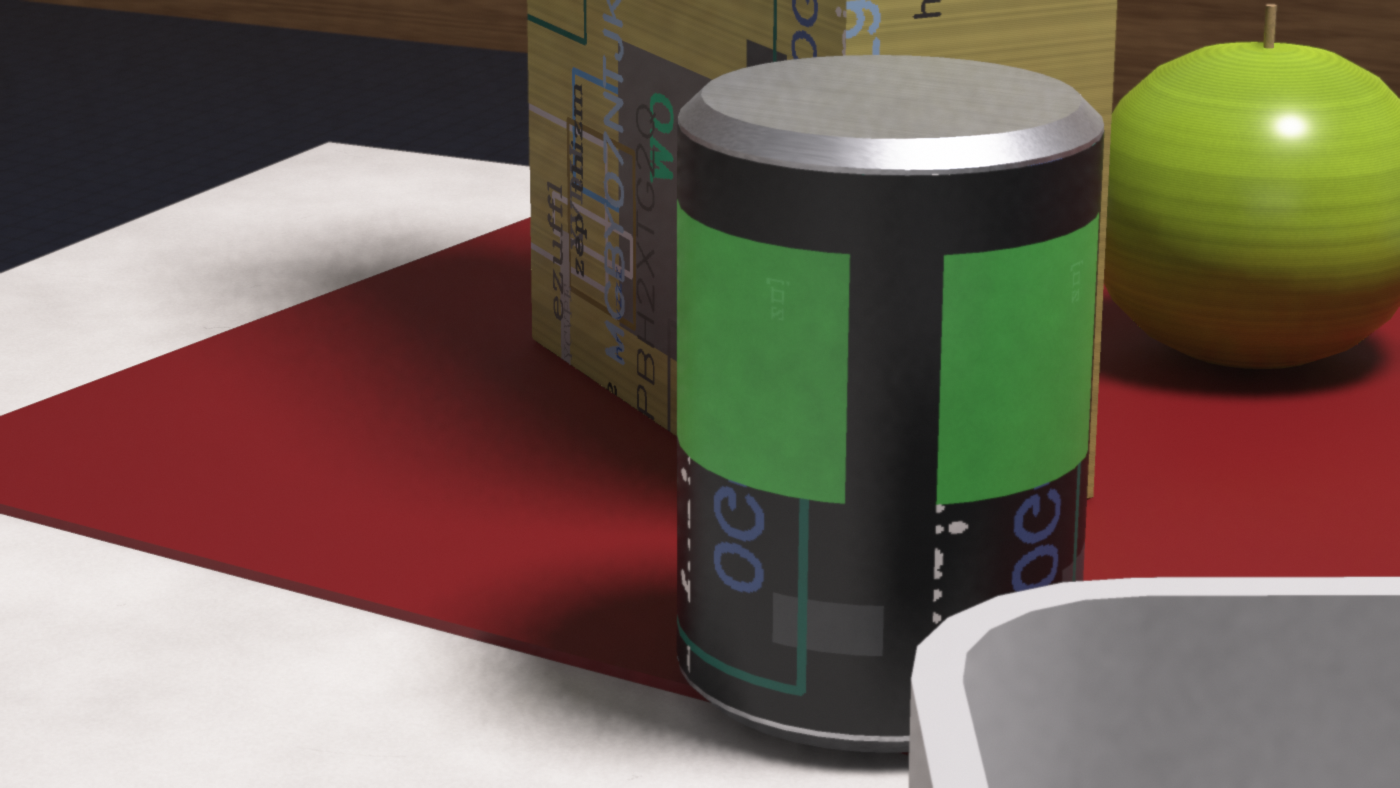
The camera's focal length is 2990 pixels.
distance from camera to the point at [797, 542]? About 51.0 cm.
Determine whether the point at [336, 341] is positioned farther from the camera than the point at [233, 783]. Yes.
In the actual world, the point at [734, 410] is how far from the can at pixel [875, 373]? Straight line: 2.8 cm.
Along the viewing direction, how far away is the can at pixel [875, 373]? The depth is 49.7 cm.
